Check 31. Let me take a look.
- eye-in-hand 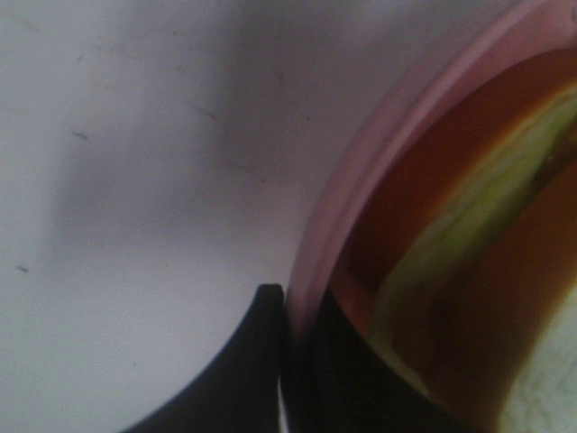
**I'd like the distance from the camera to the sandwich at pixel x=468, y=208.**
about 87 millimetres

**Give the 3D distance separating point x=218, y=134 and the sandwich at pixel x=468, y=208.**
about 106 millimetres

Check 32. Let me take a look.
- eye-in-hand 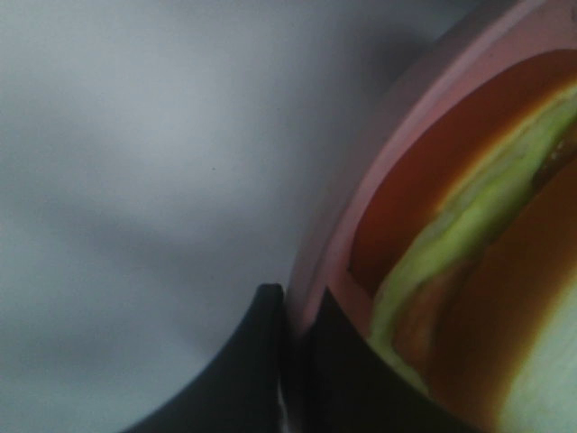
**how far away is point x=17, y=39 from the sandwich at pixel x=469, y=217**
about 153 millimetres

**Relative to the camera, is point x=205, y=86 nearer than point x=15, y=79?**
nope

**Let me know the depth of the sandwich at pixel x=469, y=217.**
about 93 millimetres

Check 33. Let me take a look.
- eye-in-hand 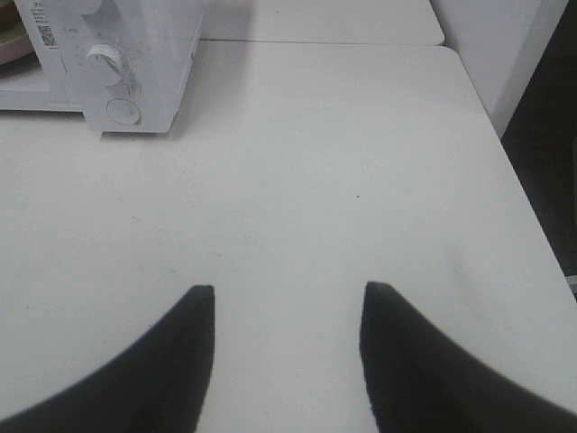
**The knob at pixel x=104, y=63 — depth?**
about 441 millimetres

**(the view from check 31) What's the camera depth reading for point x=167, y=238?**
about 177 millimetres

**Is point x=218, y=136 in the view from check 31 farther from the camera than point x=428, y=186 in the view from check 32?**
yep

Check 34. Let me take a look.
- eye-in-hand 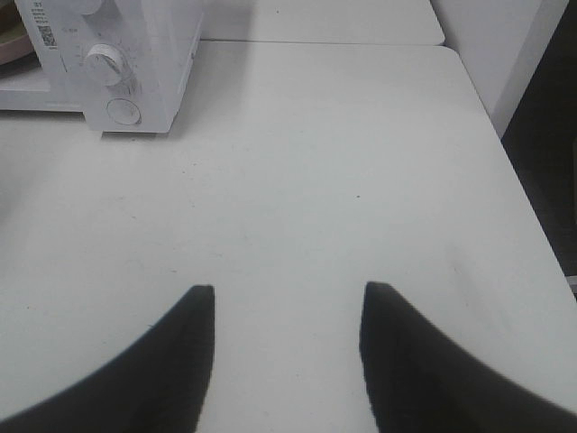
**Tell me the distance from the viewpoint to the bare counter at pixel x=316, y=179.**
about 506 millimetres

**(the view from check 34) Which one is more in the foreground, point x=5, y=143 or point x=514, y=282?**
point x=514, y=282

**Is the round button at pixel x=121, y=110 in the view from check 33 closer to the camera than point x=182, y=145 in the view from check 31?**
nope

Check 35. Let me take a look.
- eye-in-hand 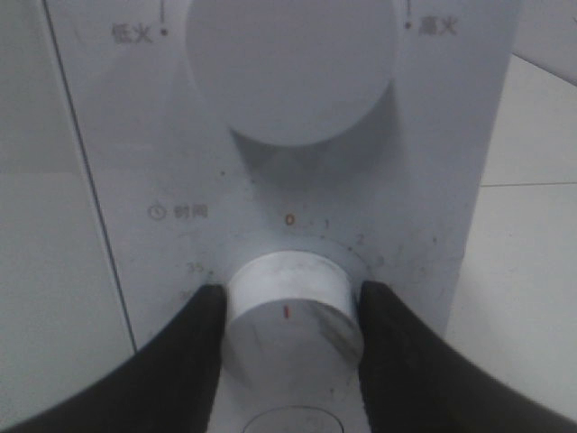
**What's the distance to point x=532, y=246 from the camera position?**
about 339 millimetres

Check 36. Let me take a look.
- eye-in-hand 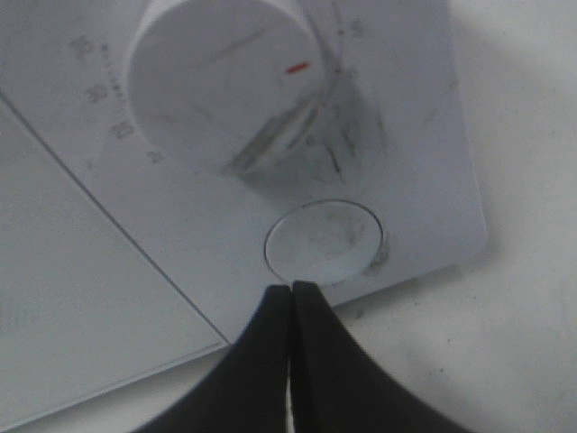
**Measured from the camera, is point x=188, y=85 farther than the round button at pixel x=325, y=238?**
nope

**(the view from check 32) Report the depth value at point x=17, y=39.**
about 153 millimetres

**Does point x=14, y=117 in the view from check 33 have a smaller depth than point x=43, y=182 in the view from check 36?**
nope

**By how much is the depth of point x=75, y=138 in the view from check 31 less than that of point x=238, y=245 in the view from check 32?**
71 millimetres

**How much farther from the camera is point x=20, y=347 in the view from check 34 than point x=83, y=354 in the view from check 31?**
188 millimetres

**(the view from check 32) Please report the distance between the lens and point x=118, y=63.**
about 170 millimetres

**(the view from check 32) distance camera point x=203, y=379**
about 74 millimetres

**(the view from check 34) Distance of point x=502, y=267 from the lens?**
about 436 millimetres

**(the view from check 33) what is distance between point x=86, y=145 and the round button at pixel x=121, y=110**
about 71 millimetres

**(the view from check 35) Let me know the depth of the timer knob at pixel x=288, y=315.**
about 107 millimetres

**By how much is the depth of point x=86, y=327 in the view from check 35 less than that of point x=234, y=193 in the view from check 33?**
358 millimetres

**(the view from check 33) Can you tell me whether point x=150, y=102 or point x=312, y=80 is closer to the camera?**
point x=150, y=102

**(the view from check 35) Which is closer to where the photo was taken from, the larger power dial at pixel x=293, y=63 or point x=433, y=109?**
the larger power dial at pixel x=293, y=63

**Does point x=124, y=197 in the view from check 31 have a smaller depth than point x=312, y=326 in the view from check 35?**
nope

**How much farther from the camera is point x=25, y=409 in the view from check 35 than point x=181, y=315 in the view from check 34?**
54 millimetres

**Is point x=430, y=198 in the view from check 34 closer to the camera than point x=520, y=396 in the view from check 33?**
nope

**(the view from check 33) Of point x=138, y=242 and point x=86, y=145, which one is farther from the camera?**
point x=86, y=145

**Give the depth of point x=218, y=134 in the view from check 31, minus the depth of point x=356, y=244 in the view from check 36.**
33 millimetres

